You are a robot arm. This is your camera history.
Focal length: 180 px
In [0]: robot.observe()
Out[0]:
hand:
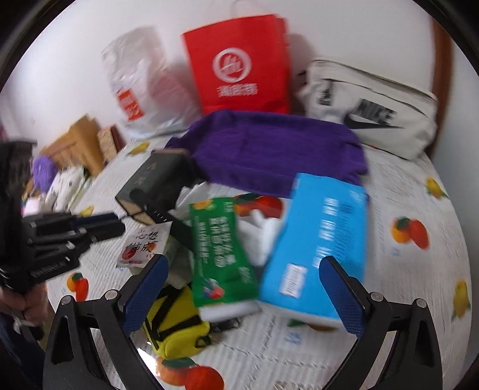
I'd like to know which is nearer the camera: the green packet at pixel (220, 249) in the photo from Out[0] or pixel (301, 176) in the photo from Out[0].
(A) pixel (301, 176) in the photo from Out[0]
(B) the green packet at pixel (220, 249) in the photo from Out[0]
(B) the green packet at pixel (220, 249) in the photo from Out[0]
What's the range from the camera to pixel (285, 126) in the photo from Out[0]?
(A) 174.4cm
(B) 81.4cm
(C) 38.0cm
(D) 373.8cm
(C) 38.0cm
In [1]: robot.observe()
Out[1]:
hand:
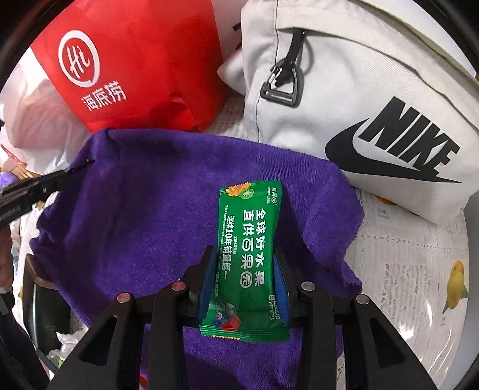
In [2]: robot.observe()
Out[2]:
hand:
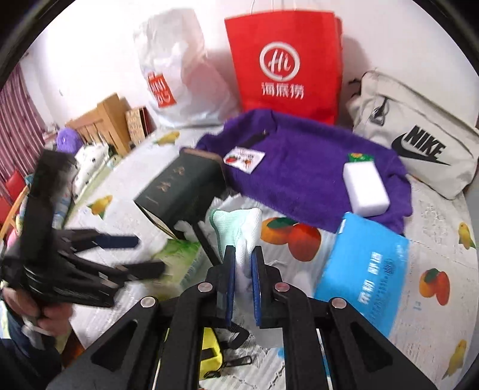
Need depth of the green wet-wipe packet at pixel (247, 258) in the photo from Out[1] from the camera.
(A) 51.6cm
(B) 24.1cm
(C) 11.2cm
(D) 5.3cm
(C) 11.2cm
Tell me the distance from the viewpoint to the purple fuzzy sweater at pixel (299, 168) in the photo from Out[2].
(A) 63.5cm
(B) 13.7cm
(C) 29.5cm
(C) 29.5cm
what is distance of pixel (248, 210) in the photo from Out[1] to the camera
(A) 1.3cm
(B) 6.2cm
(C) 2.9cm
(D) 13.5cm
(D) 13.5cm
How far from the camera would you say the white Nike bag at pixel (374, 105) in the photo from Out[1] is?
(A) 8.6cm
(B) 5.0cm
(A) 8.6cm
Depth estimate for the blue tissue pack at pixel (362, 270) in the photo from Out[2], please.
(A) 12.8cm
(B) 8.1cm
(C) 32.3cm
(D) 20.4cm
(A) 12.8cm
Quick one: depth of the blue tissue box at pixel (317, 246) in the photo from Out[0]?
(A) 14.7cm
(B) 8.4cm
(A) 14.7cm
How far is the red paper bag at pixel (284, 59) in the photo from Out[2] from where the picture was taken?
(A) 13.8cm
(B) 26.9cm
(B) 26.9cm
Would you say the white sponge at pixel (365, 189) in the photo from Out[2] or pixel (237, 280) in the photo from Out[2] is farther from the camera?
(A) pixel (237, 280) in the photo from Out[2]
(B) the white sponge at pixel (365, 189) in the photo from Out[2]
(B) the white sponge at pixel (365, 189) in the photo from Out[2]
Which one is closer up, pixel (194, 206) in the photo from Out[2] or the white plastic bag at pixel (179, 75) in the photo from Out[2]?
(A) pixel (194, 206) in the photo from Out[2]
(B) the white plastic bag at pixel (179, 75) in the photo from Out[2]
(A) pixel (194, 206) in the photo from Out[2]
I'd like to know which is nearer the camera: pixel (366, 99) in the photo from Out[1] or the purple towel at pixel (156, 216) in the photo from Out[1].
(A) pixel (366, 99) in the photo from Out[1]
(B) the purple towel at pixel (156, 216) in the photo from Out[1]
(A) pixel (366, 99) in the photo from Out[1]
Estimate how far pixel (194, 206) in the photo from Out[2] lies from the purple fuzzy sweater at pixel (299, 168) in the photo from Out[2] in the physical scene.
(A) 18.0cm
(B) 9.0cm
(A) 18.0cm
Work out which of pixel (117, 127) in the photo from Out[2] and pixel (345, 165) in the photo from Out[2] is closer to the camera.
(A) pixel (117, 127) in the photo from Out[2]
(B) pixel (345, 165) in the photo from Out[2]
(B) pixel (345, 165) in the photo from Out[2]
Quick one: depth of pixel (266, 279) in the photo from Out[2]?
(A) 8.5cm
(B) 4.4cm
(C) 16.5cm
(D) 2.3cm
(A) 8.5cm
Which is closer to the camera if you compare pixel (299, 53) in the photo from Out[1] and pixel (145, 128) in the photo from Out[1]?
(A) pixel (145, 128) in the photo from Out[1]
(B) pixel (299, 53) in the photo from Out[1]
(B) pixel (299, 53) in the photo from Out[1]
